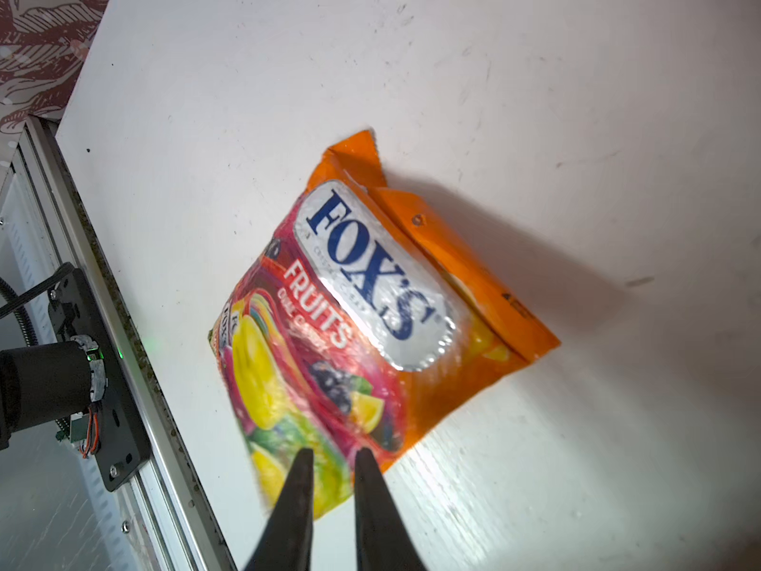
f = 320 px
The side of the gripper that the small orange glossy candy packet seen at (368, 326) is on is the right.
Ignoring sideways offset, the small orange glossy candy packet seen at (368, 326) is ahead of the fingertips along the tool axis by 3.9 cm.
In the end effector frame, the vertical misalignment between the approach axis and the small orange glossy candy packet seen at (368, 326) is 1.9 cm up.
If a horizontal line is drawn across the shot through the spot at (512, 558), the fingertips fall above it.
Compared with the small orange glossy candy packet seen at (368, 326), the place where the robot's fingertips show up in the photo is lower.
